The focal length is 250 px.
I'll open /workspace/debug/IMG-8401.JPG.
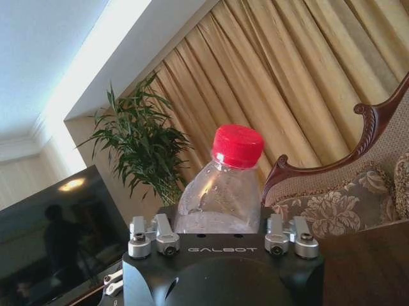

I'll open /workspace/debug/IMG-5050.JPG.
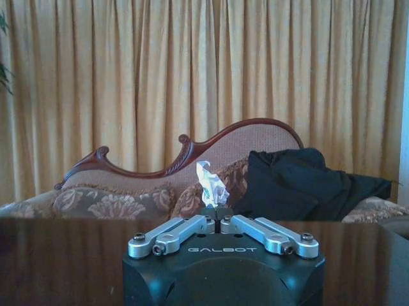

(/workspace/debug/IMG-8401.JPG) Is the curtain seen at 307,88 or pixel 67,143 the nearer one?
curtain seen at 307,88

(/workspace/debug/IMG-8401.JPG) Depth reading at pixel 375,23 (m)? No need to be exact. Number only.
1.7

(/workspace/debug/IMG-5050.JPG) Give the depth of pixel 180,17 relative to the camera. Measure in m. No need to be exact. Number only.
2.1

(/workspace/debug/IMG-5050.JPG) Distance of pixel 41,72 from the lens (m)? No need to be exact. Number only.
2.2

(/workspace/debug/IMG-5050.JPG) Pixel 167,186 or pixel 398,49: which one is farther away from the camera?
pixel 398,49

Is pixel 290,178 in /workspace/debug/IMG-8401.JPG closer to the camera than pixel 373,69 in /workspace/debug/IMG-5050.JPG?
yes

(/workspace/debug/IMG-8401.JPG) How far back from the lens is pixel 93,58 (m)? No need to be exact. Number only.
2.2

